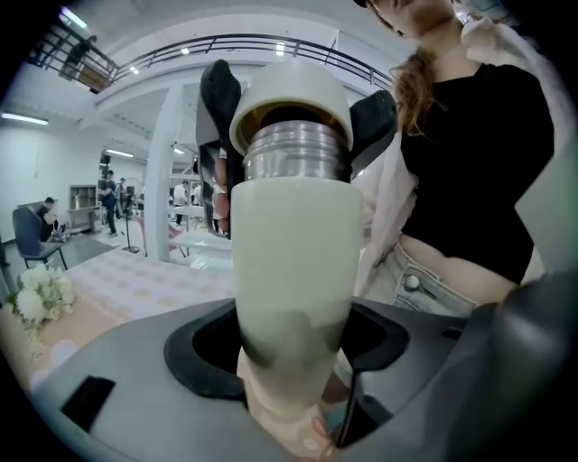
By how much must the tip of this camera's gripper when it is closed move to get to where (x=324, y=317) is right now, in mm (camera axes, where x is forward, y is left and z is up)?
(-59, -7, 16)

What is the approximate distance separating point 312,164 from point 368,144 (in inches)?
1.35

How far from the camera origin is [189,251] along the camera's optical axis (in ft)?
6.253

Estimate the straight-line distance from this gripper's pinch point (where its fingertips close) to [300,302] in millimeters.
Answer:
67

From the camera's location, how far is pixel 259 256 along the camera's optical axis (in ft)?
0.158

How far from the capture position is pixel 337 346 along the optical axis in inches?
2.45

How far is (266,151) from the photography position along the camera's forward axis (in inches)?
1.98

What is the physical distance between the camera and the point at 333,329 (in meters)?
0.056

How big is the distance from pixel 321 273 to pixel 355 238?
0.067ft

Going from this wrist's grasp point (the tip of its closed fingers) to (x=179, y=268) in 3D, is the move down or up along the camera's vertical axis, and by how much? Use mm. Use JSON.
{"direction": "down", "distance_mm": 68}

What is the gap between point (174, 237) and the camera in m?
1.557

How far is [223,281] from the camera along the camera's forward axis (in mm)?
347

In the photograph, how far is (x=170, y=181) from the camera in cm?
123.7

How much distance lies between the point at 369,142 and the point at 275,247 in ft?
0.213

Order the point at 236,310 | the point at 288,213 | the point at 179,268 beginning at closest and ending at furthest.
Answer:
the point at 288,213
the point at 236,310
the point at 179,268

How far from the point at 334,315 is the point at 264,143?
0.080 m

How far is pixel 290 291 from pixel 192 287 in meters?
0.364

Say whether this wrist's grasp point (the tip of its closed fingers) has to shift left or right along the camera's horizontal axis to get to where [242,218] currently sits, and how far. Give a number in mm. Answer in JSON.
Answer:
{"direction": "left", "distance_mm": 26}

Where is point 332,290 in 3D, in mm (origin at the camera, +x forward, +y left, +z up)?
(50, -17, -24)

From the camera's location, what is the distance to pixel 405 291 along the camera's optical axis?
0.322ft

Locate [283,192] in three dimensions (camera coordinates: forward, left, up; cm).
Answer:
(4.3, 0.2, 1.2)

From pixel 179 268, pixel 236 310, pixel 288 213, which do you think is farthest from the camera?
pixel 179 268

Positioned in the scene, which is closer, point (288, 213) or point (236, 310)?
point (288, 213)

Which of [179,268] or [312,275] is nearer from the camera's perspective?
[312,275]

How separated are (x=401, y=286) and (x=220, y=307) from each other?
149 millimetres

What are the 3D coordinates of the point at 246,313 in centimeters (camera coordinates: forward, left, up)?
(5.6, 2.0, -3.9)
